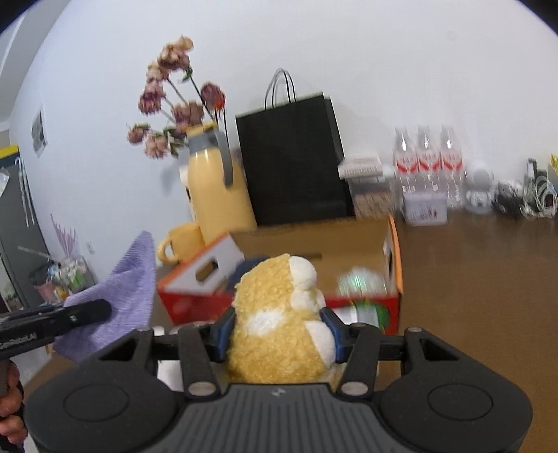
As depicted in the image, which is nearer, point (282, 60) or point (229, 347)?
point (229, 347)

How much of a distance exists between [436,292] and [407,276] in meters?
0.062

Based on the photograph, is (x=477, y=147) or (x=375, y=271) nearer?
(x=375, y=271)

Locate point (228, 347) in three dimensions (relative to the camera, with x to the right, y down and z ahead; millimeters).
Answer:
(-22, 40, 102)

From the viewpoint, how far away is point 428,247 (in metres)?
0.428

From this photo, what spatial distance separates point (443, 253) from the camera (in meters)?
0.395

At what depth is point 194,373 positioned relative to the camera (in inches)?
2.44

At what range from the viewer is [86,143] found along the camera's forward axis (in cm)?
101.1

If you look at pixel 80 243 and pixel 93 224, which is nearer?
pixel 93 224

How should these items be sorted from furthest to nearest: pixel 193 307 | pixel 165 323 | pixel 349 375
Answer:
pixel 165 323, pixel 193 307, pixel 349 375

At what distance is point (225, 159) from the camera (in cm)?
51.0

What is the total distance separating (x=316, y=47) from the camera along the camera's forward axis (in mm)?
539

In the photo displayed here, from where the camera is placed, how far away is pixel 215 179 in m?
0.547

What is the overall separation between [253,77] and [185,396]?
0.802 m

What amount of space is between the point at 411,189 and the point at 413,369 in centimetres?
62.3

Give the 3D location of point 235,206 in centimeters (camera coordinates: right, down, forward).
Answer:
(-10.2, -10.1, 58.0)

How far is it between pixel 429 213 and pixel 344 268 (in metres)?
0.269

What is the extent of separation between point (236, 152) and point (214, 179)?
0.572 feet

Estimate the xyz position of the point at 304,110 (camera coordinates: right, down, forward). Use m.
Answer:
(0.057, -0.326, 0.539)

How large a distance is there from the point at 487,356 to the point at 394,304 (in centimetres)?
12.8

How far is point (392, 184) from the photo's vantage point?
532 mm

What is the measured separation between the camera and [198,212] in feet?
1.950

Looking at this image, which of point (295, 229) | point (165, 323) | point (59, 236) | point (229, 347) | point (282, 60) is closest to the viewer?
point (229, 347)
